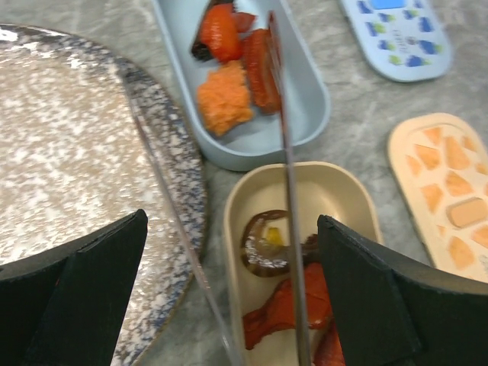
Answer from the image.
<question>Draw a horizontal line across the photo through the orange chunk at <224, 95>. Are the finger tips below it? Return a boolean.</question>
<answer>true</answer>
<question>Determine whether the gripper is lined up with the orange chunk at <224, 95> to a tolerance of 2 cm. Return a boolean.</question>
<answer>true</answer>
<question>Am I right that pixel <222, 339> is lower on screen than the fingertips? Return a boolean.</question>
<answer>true</answer>
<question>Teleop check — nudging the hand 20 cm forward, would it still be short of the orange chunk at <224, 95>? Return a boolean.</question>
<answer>false</answer>
